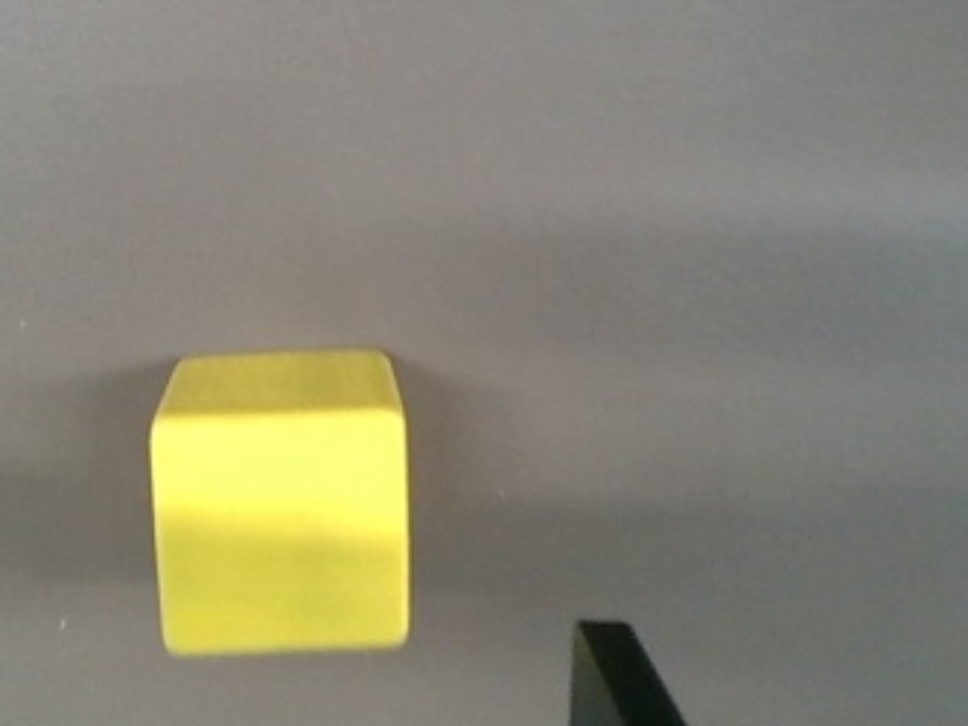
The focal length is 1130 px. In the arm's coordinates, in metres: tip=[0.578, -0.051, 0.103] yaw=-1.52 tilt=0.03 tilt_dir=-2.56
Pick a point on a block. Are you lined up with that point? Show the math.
Block: at (281, 537)
Going straight down, the gripper lands at: (262, 507)
Gap right in the image ~ 0.004 m
Gap up in the image ~ -0.006 m
Image right, in the arm's axes = (cos(yaw), sin(yaw)) = (cos(-1.52), sin(-1.52)) = (0.051, -0.999)
Image up, in the arm's axes = (-sin(yaw), cos(yaw)) = (0.999, 0.051)
Move = gap right * image right + gap up * image up = 0.004 * (0.051, -0.999) + (-0.006) * (0.999, 0.051) = (-0.006, -0.004) m
Goal = tip + move = (0.578, -0.051) + (-0.006, -0.004) = (0.572, -0.055) m
Length of the move = sqrt((-0.006)**2 + (-0.004)**2) = 0.007 m
Lined up (within 0.02 m)? 0.007 < 0.02, so yes
